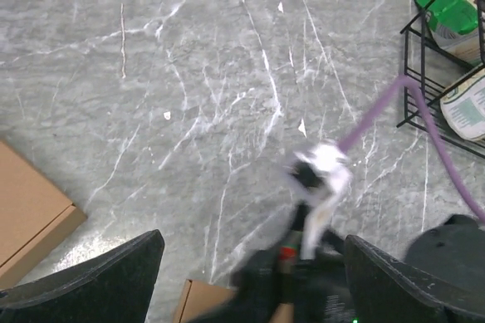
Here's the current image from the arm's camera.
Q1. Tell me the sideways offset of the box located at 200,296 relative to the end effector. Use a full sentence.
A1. The left/right gap between the gripper fingers and the box located at 200,296 measures 2.3 in left.

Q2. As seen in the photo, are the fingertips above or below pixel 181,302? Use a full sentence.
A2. The fingertips appear above pixel 181,302 in the photo.

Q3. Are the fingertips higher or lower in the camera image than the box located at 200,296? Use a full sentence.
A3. The fingertips are higher in the camera image.

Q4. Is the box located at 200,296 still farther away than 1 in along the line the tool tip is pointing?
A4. Yes

